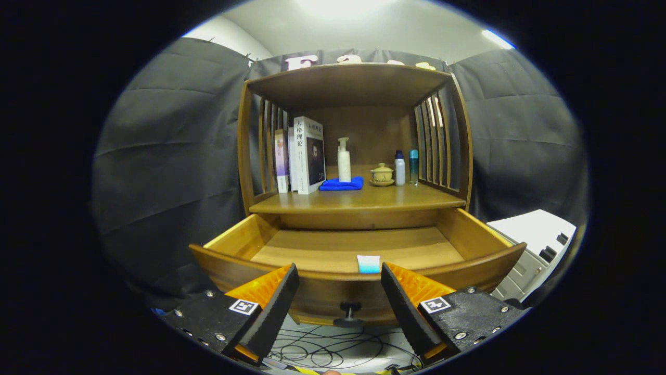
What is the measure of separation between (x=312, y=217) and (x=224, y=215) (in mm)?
670

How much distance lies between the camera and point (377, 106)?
599 millimetres

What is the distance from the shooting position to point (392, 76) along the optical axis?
0.325 m

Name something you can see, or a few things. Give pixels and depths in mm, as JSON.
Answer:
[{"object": "pulled-out drawer", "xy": [359, 284], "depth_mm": 140}, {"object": "saucer", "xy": [382, 184], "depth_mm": 549}, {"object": "cabinet", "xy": [354, 83], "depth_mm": 387}, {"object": "teal bottle", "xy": [413, 166], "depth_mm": 558}, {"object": "white pump bottle", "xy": [344, 160], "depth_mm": 561}, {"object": "folded blue cloth", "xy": [338, 185], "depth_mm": 542}]

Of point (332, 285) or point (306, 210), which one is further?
point (306, 210)

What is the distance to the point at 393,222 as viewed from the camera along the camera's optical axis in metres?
0.454

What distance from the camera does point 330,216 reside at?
46.7 cm

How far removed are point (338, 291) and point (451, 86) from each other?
0.534 meters

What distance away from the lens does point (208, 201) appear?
736 millimetres

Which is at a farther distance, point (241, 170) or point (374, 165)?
point (374, 165)

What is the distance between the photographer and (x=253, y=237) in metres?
0.351

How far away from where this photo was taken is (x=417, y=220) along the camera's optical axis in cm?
44.4

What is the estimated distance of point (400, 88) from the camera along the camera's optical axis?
0.400 metres

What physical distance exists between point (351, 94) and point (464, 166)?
1.398 feet

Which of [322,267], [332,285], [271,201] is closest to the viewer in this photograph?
[332,285]

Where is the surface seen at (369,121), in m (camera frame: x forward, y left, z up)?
(0.622, -0.127, 0.336)

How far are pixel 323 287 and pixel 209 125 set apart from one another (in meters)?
1.082

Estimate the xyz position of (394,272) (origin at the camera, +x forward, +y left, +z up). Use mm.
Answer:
(120, -46, -73)
